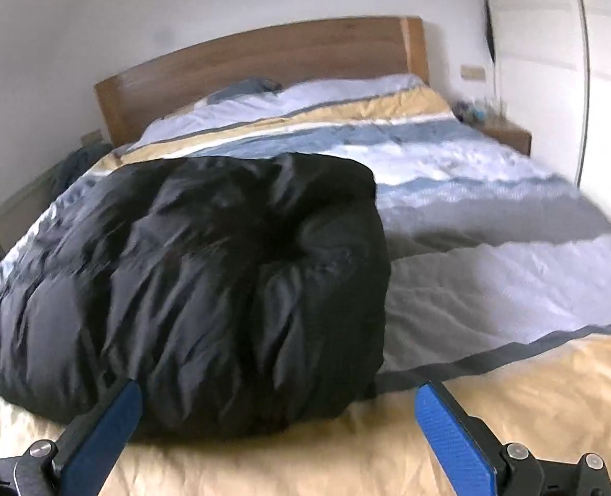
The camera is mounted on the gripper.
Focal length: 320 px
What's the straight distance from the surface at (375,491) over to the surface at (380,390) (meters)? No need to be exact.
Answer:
0.11 m
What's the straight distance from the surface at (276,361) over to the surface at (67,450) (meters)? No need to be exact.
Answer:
0.17 m
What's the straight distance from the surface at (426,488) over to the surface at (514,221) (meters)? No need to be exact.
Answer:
0.48 m
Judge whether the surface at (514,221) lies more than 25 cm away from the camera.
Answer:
yep
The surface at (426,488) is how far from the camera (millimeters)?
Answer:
199 mm
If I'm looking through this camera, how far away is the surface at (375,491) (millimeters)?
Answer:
206 mm
